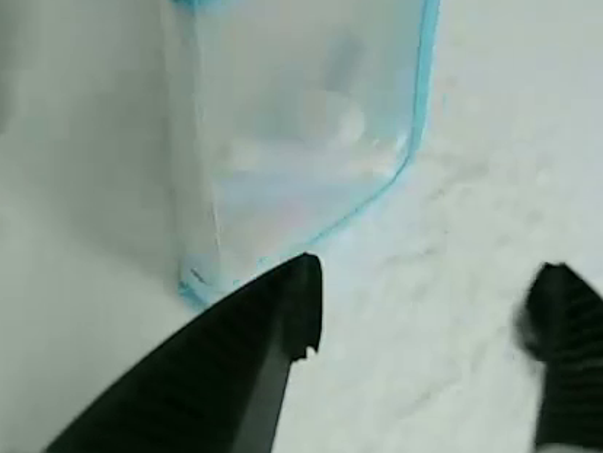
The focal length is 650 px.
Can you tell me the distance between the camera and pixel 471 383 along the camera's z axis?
0.325 m

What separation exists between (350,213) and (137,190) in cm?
10.1

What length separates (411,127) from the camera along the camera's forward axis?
0.346 m

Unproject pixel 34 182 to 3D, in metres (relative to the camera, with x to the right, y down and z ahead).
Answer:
(-0.116, -0.020, 0.300)

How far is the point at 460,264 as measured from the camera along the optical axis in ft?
1.104

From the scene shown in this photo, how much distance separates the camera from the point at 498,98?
0.362m

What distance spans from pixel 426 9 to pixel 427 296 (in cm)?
16.2

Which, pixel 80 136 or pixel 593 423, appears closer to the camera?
pixel 593 423

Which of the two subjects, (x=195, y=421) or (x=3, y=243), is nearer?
(x=195, y=421)

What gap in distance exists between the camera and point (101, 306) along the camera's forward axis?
29.6 cm

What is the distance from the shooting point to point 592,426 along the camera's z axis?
0.084m

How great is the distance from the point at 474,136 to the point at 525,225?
56mm

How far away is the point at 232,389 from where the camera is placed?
0.101 m

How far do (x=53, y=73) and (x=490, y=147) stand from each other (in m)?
0.224

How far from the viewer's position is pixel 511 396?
0.328 m

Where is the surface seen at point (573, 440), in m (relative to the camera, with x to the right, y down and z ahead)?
(0.034, 0.027, 0.082)

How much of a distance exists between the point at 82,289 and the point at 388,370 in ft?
0.471

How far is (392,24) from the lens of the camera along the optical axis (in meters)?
0.355

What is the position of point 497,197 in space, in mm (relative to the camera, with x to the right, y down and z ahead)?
(106, -16, 349)

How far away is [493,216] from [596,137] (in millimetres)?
88
